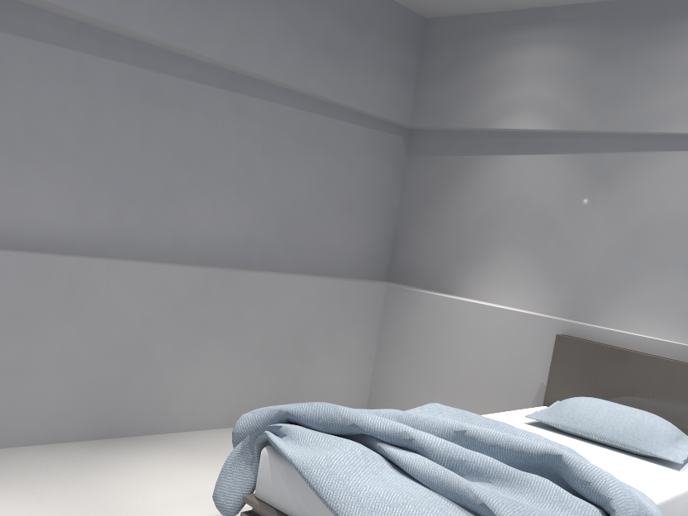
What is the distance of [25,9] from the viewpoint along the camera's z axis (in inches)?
126

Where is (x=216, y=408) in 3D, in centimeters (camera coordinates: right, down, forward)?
(-71, 84, 410)

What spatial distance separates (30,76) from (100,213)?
72cm

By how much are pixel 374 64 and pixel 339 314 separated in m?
1.63

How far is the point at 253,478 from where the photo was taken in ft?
8.67

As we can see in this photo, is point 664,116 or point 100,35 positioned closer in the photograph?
point 100,35

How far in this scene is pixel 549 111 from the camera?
4423 mm

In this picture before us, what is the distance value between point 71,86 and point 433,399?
2.81m

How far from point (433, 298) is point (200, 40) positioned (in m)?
2.13

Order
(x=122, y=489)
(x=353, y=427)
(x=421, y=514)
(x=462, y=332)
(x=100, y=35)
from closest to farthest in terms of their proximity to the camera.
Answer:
1. (x=421, y=514)
2. (x=353, y=427)
3. (x=122, y=489)
4. (x=100, y=35)
5. (x=462, y=332)

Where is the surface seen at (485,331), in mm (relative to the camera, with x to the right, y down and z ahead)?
(859, 448, 4482)

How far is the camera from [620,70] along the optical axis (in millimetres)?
4156

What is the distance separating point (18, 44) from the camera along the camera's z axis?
10.5 ft

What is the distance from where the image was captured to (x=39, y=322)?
11.0 feet

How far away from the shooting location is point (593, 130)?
4.24 meters

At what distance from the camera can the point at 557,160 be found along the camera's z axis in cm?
445

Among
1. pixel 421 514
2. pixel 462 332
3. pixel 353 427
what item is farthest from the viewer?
pixel 462 332

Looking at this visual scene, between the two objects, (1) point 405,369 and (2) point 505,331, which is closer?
(2) point 505,331

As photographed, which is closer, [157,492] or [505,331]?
[157,492]

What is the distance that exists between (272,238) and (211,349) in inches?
31.8

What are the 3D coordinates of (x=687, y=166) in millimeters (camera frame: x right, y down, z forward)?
(1829, -488, 3940)

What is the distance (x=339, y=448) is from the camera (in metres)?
2.41

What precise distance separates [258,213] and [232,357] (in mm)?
864
